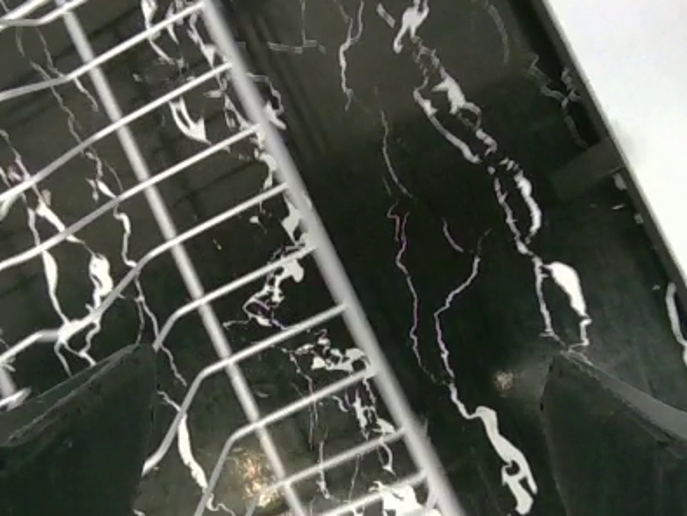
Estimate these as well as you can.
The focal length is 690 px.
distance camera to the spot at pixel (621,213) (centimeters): 30.0
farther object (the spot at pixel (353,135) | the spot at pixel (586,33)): spot at pixel (353,135)
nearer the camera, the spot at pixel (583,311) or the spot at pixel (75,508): spot at pixel (75,508)
